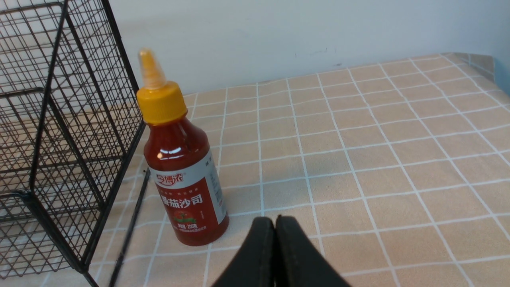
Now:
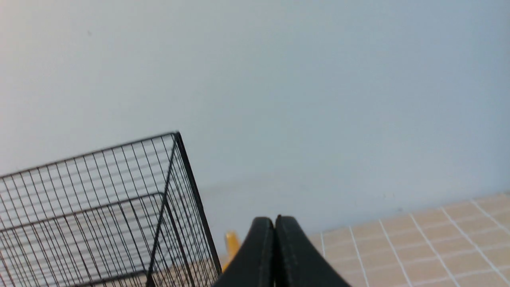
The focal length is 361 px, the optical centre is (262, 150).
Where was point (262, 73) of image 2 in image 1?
out of view
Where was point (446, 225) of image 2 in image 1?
[380, 80]
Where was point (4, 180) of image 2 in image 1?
out of view
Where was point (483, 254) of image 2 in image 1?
[410, 106]
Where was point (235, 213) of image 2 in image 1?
[164, 55]
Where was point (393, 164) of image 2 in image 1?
[340, 12]
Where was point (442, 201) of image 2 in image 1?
[381, 58]
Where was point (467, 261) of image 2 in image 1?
[394, 111]
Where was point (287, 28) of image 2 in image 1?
out of view
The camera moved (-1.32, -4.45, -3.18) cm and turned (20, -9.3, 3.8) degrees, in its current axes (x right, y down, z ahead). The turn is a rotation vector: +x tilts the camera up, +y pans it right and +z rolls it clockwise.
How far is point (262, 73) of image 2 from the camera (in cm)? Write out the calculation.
Match in image 1: out of view, so can't triangulate
Estimated depth ≈ 55.2 cm
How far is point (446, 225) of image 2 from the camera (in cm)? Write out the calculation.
Match in image 1: (380, 80)
Lens distortion: small
Corrected for the turn = (380, 80) rotated by (-20, 9.3, -3.8) degrees = (447, 197)
Disparity in y = 197 - 225 = -28 px
Pixels from centre = 197 - 150 = 47 px
Depth = (focal length × move down - pixels from centre × move ahead) / disparity = (361 × (-4.45) - 47 × (-3.18)) / (-28) = (-1606.45 - (-149.46)) / (-28) = -1456.99 / (-28) = 52.0 cm
